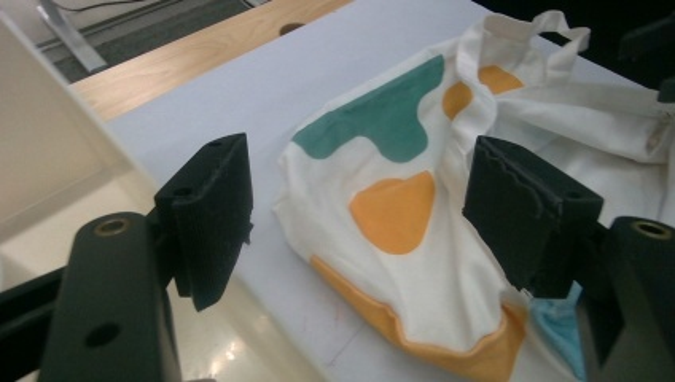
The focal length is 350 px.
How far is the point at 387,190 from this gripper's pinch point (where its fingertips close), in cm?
19.6

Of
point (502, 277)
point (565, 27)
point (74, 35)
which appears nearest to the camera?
point (502, 277)

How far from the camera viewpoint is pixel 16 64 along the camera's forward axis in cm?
20.7

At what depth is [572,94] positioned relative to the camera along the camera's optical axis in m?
0.347

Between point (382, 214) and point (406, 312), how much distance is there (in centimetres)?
8.3

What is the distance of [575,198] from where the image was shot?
7.6cm

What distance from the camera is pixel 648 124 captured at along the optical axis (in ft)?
1.137

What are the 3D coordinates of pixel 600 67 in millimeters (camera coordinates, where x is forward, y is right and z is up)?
(464, 357, 168)

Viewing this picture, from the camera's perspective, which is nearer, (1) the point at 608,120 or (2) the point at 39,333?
(2) the point at 39,333

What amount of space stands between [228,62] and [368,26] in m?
0.196

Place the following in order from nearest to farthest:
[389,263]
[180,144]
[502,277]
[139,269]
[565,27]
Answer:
[139,269] < [502,277] < [389,263] < [180,144] < [565,27]

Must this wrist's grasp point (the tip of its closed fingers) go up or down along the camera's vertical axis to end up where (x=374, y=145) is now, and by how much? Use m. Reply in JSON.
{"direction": "up", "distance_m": 0.038}

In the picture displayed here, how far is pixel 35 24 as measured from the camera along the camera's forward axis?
1370 mm

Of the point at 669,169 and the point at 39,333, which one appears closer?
the point at 39,333

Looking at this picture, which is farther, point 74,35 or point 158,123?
point 74,35

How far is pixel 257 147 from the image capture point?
327 millimetres

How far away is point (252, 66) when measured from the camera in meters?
0.394

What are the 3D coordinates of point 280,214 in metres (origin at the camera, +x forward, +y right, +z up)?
(0.283, -0.046, -0.019)

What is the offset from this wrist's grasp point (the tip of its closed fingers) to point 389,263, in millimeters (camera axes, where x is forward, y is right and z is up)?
(157, 35, -60)

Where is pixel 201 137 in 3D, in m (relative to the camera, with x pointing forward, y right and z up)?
(0.328, -0.129, 0.051)

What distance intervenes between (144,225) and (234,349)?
0.598 feet

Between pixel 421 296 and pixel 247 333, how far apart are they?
0.405 feet

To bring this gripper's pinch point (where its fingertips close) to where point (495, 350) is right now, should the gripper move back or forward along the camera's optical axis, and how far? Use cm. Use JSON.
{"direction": "forward", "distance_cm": 10.1}

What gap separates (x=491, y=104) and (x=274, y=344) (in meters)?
0.239

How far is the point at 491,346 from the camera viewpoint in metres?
0.206

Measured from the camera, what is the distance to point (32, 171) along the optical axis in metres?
0.252

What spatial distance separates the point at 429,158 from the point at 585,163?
165mm
